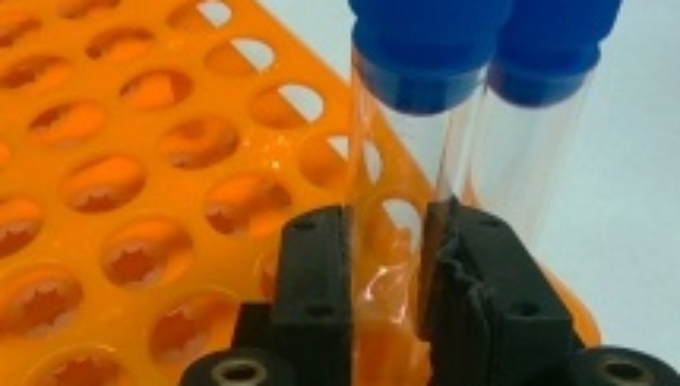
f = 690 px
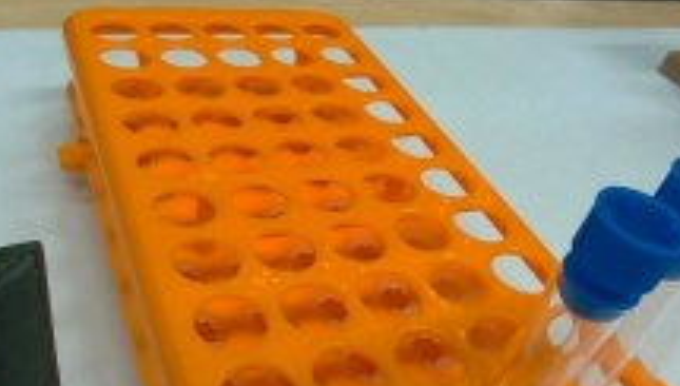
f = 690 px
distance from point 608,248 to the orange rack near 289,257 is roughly ten centimetres
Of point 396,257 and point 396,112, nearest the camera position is point 396,257.
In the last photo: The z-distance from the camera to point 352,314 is eighteen centimetres.
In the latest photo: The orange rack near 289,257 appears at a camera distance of nineteen centimetres.
